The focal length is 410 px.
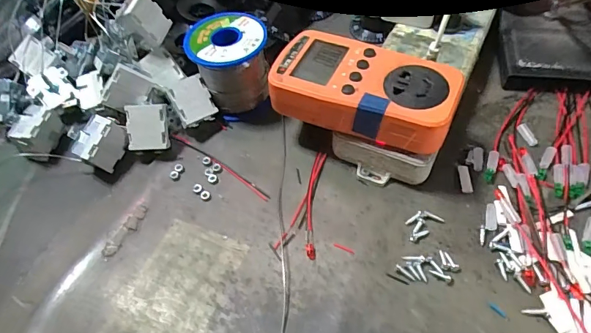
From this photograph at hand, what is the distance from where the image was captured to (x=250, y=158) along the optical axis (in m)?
0.334

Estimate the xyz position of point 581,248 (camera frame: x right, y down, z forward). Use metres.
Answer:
(0.187, 0.054, 0.273)

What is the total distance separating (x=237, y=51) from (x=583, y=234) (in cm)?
27.4

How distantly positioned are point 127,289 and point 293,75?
184 millimetres

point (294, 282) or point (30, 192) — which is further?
point (30, 192)

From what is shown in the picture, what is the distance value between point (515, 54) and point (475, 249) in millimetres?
193

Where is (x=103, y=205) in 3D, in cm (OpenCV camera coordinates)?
(-14.4, 2.9, 30.8)

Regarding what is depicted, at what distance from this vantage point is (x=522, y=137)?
33.0 centimetres

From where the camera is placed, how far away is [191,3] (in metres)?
0.426

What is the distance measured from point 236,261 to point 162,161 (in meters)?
0.112

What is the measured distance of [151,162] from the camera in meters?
0.337

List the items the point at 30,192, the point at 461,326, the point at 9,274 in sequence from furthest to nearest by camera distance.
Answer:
the point at 30,192, the point at 9,274, the point at 461,326

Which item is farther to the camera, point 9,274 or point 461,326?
point 9,274

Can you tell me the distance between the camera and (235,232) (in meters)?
0.296

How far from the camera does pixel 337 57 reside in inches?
11.88

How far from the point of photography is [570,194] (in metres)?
0.296

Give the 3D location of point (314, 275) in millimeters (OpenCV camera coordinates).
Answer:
(13, 72, 274)

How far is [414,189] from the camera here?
30.8 cm

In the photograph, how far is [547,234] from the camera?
0.913 ft

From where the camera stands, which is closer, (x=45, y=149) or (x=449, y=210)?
(x=449, y=210)

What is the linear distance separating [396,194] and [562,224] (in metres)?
0.111

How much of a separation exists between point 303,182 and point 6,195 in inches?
8.97

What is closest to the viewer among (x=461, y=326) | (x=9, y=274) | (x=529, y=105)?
(x=461, y=326)
